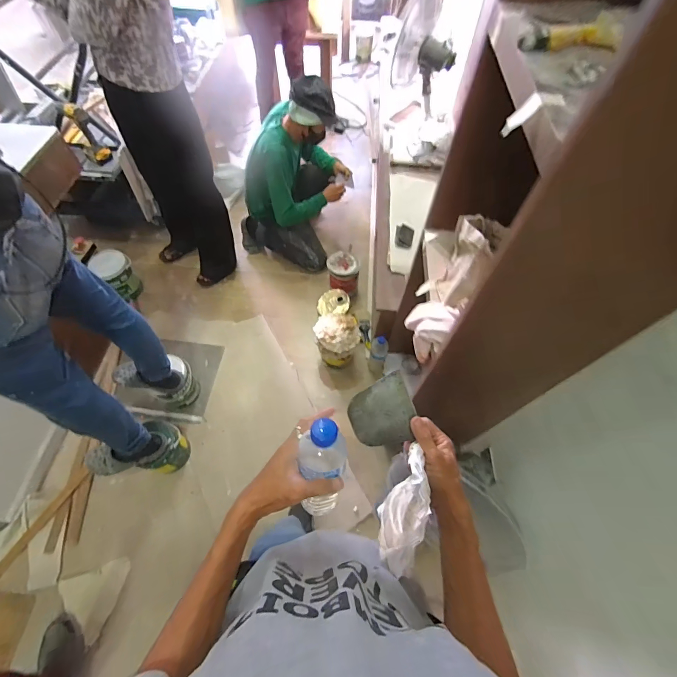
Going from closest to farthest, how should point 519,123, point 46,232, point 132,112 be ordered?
point 519,123 → point 46,232 → point 132,112

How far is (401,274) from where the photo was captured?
1427 mm

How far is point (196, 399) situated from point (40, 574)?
76.3cm

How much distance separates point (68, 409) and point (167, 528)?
27.82 inches

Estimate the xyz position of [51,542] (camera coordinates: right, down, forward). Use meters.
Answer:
(-1.042, 0.739, 1.223)

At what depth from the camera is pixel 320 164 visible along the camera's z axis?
1875 mm

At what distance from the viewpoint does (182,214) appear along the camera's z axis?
1.742 m

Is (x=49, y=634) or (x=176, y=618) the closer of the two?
(x=176, y=618)

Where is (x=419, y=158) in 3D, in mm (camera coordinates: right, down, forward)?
(417, -929, 1735)

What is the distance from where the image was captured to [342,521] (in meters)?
1.329

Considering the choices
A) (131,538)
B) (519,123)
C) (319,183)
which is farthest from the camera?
(319,183)

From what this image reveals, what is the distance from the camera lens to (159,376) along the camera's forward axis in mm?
1227

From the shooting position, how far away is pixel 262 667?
0.676 feet

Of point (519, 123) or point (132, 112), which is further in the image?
point (132, 112)

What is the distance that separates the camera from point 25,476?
4.097ft

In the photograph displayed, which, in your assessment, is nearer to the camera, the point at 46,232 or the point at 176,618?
the point at 176,618

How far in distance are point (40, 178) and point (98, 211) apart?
0.685 m

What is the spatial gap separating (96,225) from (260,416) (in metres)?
1.549

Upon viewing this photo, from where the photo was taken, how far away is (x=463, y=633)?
42.3 centimetres

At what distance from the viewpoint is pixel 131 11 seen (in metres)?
0.964

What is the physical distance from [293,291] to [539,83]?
1.498 metres

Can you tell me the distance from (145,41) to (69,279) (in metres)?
0.822

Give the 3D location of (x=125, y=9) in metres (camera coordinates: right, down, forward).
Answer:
(-0.602, -0.928, 0.950)
